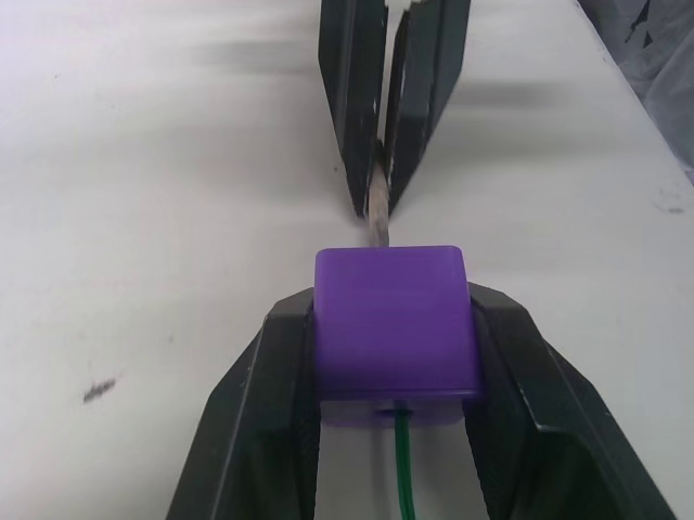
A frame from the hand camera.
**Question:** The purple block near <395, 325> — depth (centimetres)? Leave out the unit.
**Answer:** 7.5

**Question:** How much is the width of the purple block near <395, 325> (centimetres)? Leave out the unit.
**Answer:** 2.8

